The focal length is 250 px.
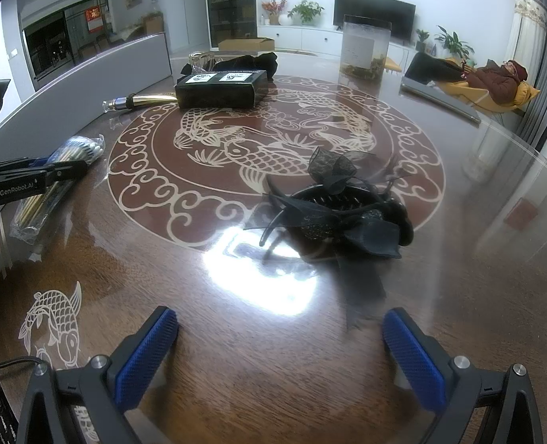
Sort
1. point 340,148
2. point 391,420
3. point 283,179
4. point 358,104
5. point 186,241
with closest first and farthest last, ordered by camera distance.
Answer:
1. point 391,420
2. point 186,241
3. point 283,179
4. point 340,148
5. point 358,104

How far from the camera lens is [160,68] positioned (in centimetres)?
37.8

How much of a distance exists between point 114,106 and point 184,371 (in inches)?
14.71

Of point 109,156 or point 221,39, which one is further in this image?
point 221,39

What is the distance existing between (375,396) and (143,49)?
1.784 ft

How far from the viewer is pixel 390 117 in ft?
0.845

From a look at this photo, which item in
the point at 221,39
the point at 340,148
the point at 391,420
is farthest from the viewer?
the point at 221,39

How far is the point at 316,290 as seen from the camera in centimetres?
12.2

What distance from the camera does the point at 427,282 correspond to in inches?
4.78

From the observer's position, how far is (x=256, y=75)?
0.252 meters

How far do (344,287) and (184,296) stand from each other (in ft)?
0.280

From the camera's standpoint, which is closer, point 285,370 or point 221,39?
point 285,370

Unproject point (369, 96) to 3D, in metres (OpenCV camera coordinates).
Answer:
(0.136, -0.184, 0.302)

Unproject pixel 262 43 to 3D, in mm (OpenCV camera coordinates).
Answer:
(-132, -2066, 2272)

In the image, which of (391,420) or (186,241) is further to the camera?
(186,241)

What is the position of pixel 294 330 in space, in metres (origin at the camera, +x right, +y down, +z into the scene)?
(0.010, 0.052, 0.109)

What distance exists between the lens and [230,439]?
0.074 meters

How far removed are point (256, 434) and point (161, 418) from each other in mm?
46

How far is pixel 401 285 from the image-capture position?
4.77 inches

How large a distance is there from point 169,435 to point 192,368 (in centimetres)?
3.9

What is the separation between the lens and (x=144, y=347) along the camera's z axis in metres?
0.074

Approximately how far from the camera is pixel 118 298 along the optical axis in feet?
0.388

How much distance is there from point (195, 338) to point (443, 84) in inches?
77.23
